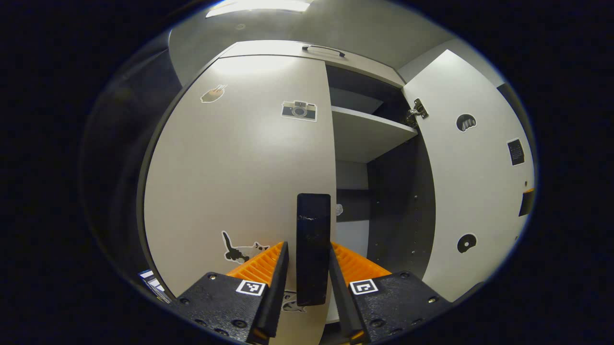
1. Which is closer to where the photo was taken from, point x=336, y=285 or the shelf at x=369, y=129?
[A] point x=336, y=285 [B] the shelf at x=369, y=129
A
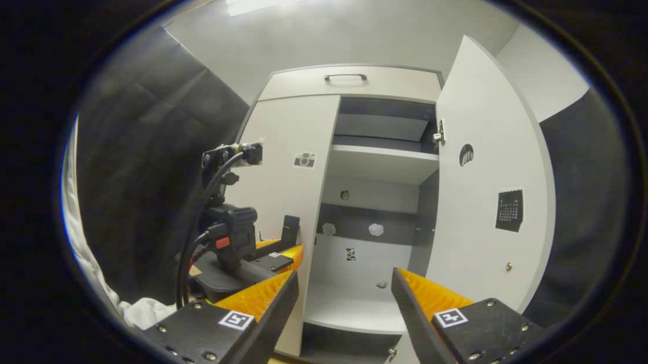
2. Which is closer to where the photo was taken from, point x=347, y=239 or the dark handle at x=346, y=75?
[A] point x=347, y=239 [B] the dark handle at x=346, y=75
B
